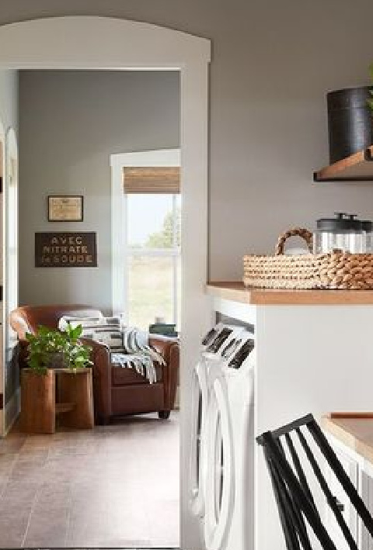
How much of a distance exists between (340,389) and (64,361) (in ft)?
16.6

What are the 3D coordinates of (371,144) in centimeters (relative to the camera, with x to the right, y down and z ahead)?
(72, -51, 429)

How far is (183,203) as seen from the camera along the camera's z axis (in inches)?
179

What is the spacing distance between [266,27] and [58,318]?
4680mm

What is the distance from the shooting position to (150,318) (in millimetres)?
9645

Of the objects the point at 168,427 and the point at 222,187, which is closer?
the point at 222,187

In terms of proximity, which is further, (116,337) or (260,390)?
(116,337)

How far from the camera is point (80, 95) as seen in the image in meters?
9.53

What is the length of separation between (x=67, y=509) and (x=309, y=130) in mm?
2199

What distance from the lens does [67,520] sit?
5.09 meters

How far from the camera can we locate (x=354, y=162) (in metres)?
4.08

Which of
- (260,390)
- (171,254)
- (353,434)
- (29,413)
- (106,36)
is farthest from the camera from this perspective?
(171,254)

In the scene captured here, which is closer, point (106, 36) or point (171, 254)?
point (106, 36)

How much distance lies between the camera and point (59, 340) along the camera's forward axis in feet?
26.4

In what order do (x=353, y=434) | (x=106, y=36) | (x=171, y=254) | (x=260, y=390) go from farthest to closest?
(x=171, y=254)
(x=106, y=36)
(x=260, y=390)
(x=353, y=434)

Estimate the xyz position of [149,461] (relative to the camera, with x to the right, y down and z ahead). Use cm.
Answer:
(-23, 116, 667)

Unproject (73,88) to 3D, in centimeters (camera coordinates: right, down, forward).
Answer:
(-99, -164, 951)

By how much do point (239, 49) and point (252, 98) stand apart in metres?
0.22

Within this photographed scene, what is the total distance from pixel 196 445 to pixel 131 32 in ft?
5.67

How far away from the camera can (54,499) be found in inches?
218

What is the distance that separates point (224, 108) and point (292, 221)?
1.82ft

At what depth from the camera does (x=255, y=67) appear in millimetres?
4602

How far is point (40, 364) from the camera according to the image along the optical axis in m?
7.95
